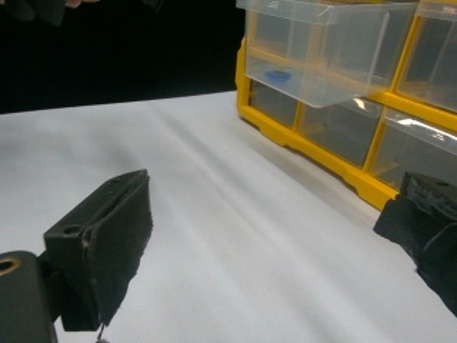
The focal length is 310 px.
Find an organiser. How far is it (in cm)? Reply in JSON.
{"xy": [326, 45], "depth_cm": 24.5}
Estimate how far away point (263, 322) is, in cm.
21.8
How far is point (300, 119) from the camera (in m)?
0.43
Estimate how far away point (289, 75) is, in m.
0.29
